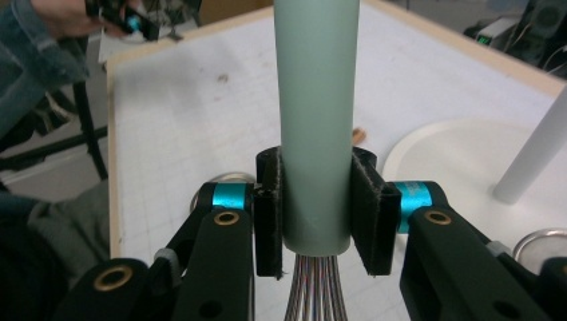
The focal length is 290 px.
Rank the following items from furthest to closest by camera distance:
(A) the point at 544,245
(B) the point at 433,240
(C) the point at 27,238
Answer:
(C) the point at 27,238
(A) the point at 544,245
(B) the point at 433,240

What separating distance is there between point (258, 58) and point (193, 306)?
0.484m

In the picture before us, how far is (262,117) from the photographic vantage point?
1.246ft

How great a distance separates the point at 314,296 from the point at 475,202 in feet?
0.728

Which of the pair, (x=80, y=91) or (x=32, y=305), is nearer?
(x=32, y=305)

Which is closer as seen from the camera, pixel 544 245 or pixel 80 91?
pixel 544 245

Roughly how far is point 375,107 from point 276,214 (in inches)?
12.81

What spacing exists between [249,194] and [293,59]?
0.039m

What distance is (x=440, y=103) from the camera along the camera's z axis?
14.07 inches

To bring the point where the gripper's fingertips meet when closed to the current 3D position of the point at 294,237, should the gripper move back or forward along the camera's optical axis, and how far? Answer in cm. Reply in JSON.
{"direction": "back", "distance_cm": 2.0}

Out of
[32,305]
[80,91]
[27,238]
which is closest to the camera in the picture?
[32,305]

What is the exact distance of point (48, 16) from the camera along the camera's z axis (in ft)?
1.175

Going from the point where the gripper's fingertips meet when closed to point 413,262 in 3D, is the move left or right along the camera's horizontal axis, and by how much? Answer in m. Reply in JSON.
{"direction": "right", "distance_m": 0.023}

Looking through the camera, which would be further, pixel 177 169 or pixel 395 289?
pixel 177 169

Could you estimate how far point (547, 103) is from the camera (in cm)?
33.5

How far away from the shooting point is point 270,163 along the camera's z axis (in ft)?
0.293

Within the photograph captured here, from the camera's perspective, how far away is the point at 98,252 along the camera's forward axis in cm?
35.8

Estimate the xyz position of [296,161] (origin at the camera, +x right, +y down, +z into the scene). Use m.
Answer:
(0.004, 0.000, 0.087)

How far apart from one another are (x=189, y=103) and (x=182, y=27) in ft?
6.193

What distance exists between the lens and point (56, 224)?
37.2 centimetres

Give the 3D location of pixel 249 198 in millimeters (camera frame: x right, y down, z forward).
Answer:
(-9, 10, 78)

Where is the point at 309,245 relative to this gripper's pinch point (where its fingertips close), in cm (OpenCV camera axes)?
(-0.1, 2.0, -2.2)

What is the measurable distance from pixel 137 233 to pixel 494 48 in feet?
5.665

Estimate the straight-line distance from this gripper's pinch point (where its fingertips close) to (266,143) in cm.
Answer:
23.6

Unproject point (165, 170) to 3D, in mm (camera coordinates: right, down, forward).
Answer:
(-137, 12, 335)

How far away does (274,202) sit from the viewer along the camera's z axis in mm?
74

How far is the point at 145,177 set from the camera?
0.331 meters
